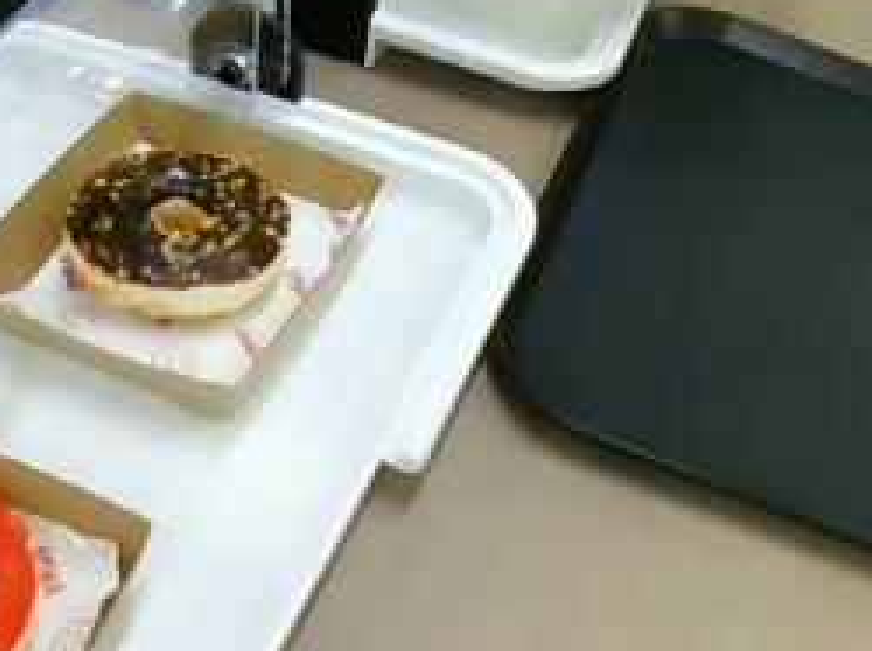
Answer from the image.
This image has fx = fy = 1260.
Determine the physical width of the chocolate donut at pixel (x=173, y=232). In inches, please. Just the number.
4

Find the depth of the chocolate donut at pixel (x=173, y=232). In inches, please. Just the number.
20

